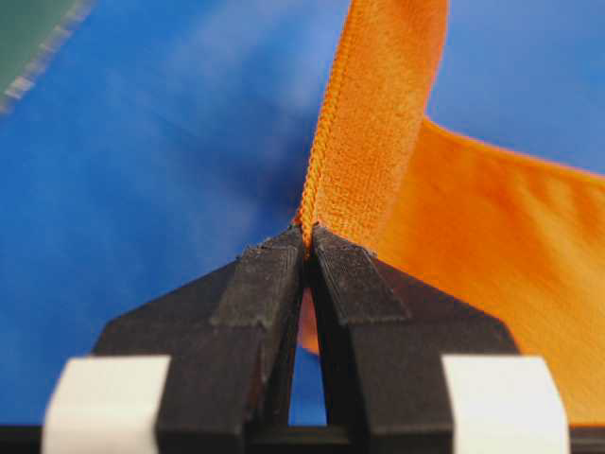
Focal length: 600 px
Please compare pixel (428, 315) and pixel (577, 314) and say which is nearer to the camera. Answer: It's pixel (428, 315).
What is the depth value of pixel (535, 248) (mm)? Answer: I'd say 262 millimetres.
Between pixel (577, 314) and pixel (535, 248), what's the distance (mm)? Answer: approx 33 millimetres
